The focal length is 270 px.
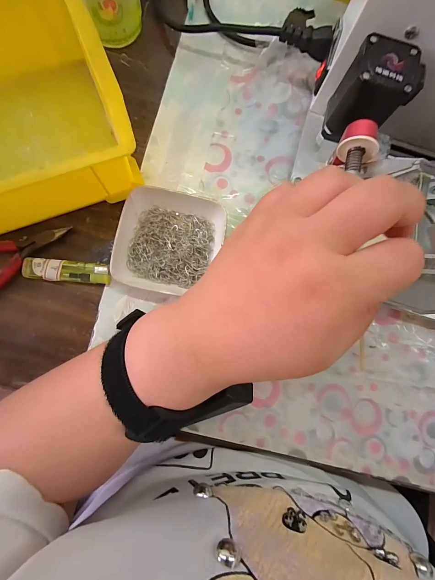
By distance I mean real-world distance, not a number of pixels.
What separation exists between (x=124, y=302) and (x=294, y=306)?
192mm

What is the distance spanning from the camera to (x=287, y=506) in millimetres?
189

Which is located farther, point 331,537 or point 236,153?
point 236,153

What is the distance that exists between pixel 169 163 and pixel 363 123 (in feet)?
0.65

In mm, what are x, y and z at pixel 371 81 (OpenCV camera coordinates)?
(107, -145, 186)

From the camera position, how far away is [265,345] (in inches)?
4.85

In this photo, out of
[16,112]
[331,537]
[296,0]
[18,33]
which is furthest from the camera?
[296,0]

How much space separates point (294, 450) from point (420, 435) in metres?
0.13

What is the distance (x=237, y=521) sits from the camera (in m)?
0.17

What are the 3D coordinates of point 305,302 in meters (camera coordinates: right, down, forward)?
(0.037, 0.005, 0.112)

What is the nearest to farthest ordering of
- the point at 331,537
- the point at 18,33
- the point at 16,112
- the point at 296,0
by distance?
the point at 331,537 < the point at 18,33 < the point at 16,112 < the point at 296,0

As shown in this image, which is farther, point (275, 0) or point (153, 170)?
point (275, 0)

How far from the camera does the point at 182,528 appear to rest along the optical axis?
0.528ft

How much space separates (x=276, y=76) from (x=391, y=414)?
1.240 feet

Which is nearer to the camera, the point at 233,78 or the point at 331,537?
the point at 331,537

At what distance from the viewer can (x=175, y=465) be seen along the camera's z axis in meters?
0.27

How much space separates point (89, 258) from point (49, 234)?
4.0 centimetres

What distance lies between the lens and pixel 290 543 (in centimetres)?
16.3

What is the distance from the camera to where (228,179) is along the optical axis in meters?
0.29

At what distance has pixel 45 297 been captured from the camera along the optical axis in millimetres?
256

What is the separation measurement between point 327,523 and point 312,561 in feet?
0.13

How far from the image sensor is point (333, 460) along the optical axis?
0.26 meters

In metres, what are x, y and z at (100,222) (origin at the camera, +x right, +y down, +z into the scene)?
(-0.118, -0.068, 0.271)
